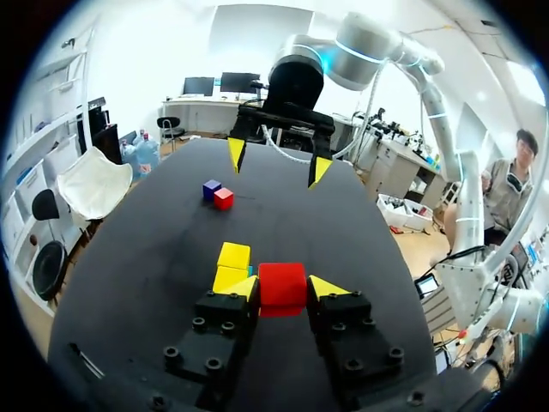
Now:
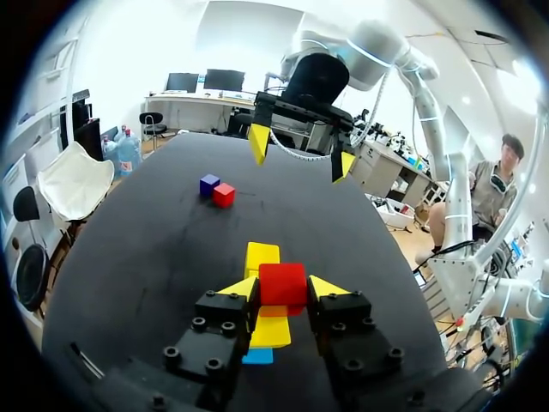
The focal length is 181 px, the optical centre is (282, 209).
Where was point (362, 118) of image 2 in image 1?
[378, 117]
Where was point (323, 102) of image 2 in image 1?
[304, 108]
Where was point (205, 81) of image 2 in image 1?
[221, 84]
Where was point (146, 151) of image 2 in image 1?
[164, 154]
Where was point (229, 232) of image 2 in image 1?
[225, 233]
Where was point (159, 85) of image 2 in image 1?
[176, 90]
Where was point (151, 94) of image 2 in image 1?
[168, 99]
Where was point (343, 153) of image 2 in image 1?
[318, 158]
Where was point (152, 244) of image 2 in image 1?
[156, 242]
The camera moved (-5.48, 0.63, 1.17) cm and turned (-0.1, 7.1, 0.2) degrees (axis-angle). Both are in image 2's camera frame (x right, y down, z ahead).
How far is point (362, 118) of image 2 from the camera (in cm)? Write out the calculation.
Match in image 1: (378, 117)
Lens distortion: too large to triangulate
Depth by eye ≈ 199.9 cm
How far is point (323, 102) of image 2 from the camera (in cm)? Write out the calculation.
Match in image 1: (304, 108)
Lens distortion: too large to triangulate
Depth by eye ≈ 21.0 cm
